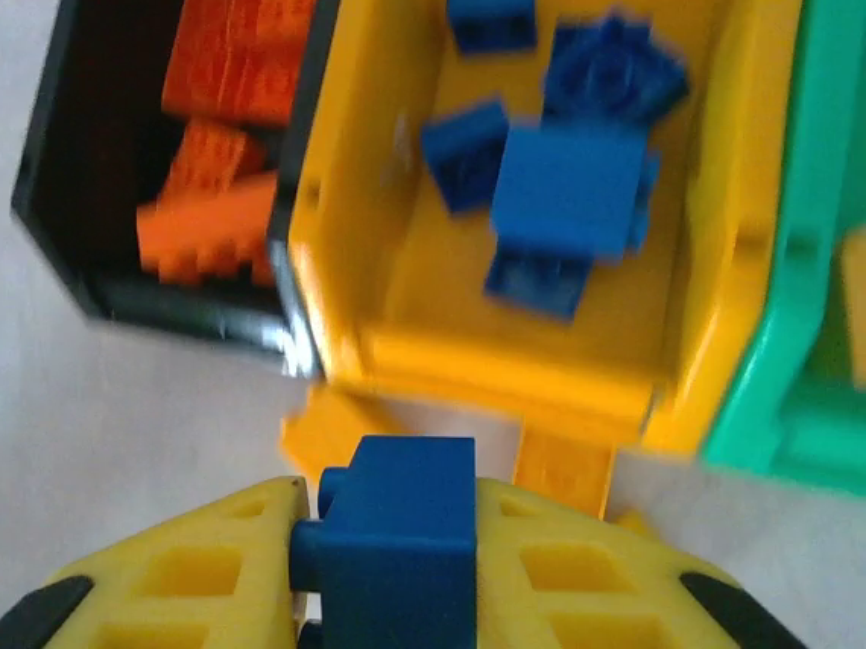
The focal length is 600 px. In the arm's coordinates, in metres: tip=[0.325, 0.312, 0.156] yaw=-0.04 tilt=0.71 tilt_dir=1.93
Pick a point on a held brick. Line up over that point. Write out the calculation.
Held brick: pixel (395, 529)
Where the gripper would land: (382, 511)
Offset right in the image: about 0.008 m
Offset up in the image: about 0.001 m
Image right, in the arm's axes = (cos(yaw), sin(yaw)) = (cos(-0.04), sin(-0.04)) = (0.999, -0.040)
Image up, in the arm's axes = (-sin(yaw), cos(yaw)) = (0.040, 0.999)
Move = offset right * image right + offset up * image up = 0.008 * (0.999, -0.040) + 0.001 * (0.040, 0.999) = (0.008, 0.001) m
Target = tip + move = (0.325, 0.312) + (0.008, 0.001) = (0.333, 0.313) m
Length of the move = sqrt(0.008^2 + 0.001^2) = 0.008 m
Lined up to begin with (within 0.02 m)? 0.008 < 0.02, so yes
